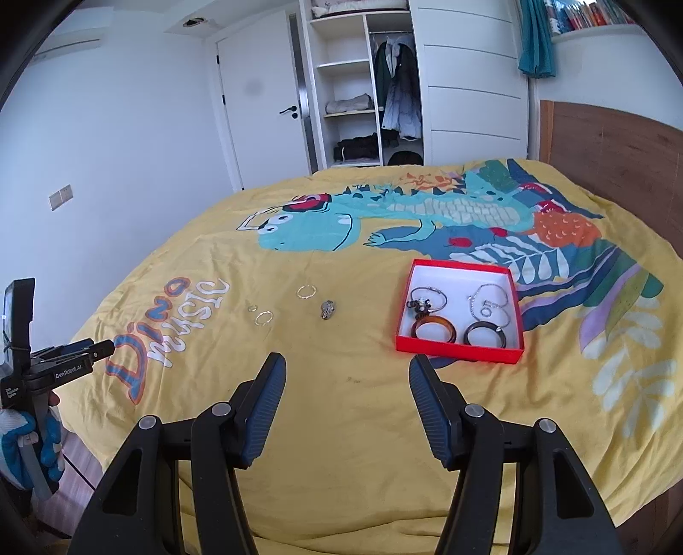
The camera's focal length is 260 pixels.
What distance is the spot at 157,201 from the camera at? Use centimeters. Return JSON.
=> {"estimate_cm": 151.5}
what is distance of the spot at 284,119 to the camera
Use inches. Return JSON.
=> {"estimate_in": 70.8}
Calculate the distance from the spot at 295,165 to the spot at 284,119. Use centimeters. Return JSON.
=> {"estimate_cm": 42.8}
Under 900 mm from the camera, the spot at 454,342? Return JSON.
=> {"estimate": true}
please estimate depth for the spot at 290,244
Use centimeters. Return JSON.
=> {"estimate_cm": 71.2}
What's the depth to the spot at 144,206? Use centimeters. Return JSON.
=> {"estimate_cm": 140.5}
